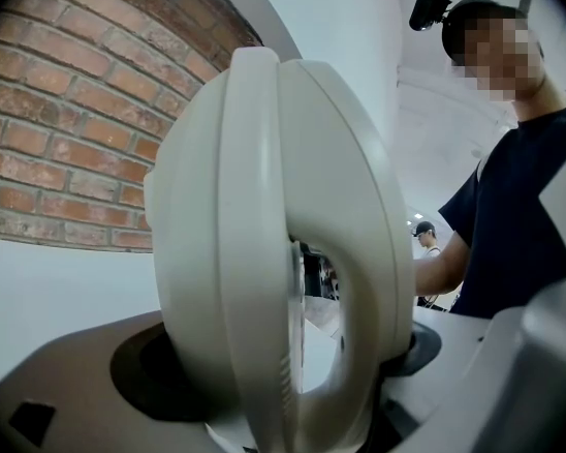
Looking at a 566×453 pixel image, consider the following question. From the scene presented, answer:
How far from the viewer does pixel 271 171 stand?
52 mm

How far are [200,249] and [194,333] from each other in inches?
1.41

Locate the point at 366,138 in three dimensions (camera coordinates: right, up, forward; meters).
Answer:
(0.031, 0.033, 0.050)

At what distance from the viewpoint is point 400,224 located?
0.05m

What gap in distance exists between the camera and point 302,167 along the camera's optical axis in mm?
54

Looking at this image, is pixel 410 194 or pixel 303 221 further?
pixel 410 194

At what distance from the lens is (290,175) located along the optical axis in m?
0.06

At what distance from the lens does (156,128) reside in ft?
0.85

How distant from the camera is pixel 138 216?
31.4 cm

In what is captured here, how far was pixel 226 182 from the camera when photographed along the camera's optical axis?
5.1 cm

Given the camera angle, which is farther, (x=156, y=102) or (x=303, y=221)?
(x=156, y=102)

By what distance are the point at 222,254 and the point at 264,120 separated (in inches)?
2.01

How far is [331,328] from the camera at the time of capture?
1.65 meters

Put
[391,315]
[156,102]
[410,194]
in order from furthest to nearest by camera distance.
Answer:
[410,194], [156,102], [391,315]

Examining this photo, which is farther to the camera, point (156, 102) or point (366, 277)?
point (156, 102)

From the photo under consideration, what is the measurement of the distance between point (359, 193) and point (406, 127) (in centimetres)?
304.0

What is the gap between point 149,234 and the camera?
355 mm

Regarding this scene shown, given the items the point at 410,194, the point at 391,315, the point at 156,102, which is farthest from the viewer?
the point at 410,194

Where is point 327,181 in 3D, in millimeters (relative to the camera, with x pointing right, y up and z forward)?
(16, 16, 53)

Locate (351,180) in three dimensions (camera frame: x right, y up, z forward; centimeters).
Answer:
(2.4, 1.6, 5.2)

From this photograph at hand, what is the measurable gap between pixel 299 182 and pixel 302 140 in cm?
1.7
